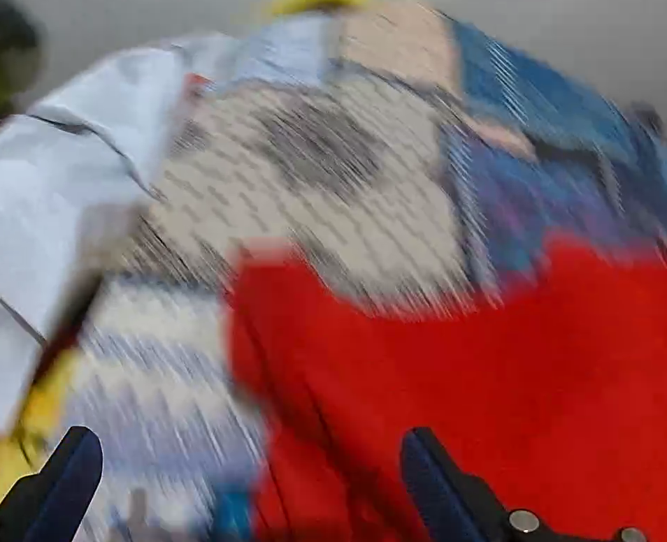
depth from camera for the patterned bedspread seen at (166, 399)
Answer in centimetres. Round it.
about 20 centimetres
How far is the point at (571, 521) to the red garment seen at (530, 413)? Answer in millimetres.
about 58 millimetres
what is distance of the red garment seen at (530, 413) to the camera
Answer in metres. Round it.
about 0.19 metres
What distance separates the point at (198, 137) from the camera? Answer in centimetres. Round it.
about 32 centimetres
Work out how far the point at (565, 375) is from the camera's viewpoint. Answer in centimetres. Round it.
about 20 centimetres
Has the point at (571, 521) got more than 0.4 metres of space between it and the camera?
no
